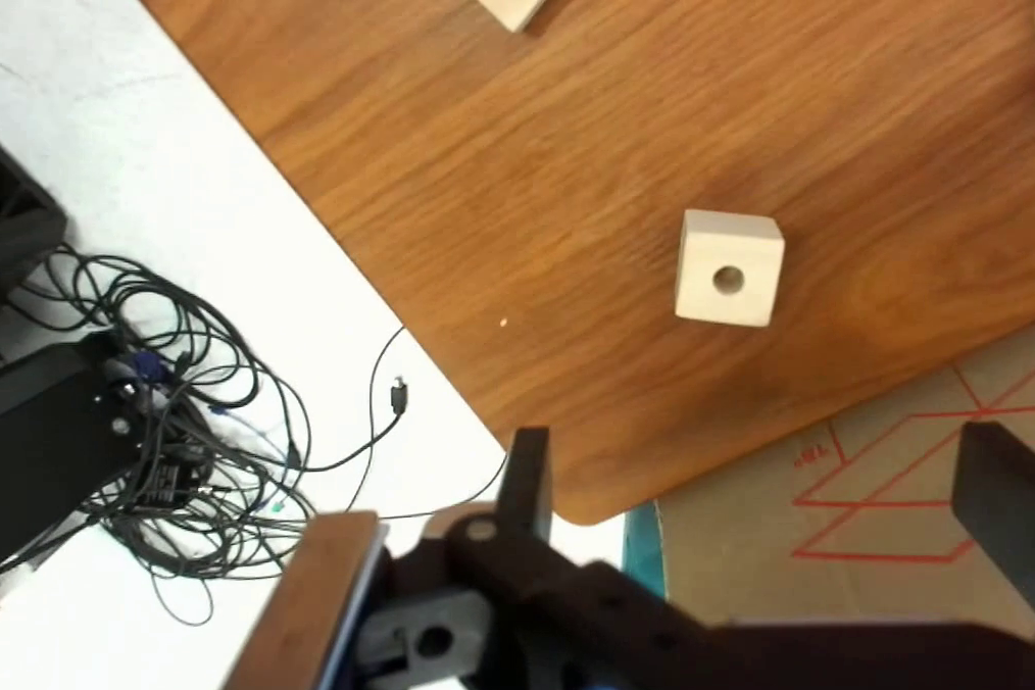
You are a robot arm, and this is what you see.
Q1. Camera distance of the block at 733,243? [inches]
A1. 9.3

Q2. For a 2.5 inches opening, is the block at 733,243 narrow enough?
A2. yes

